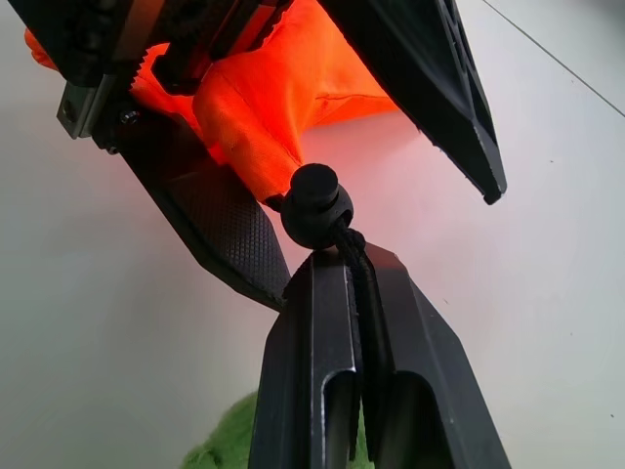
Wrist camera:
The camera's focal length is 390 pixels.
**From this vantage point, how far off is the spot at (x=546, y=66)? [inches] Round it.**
The camera is 11 inches from the spot at (x=546, y=66).

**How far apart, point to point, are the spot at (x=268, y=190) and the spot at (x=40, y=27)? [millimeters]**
59 millimeters

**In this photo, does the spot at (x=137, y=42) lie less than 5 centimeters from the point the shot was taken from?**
Nope

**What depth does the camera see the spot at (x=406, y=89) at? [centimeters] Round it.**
Looks like 7 centimeters.

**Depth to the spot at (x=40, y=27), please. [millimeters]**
It's about 78 millimeters away.

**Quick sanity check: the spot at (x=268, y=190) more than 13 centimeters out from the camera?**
Nope

